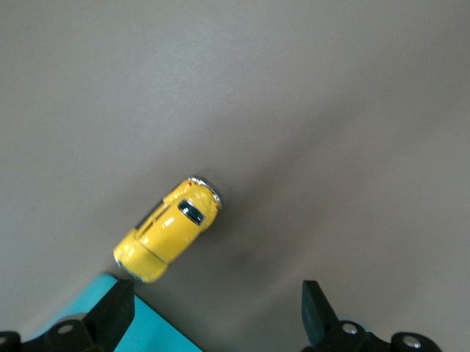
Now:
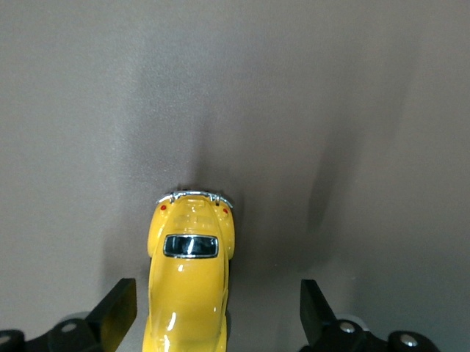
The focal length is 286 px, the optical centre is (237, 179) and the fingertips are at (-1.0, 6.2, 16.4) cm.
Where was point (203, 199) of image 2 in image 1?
[209, 193]
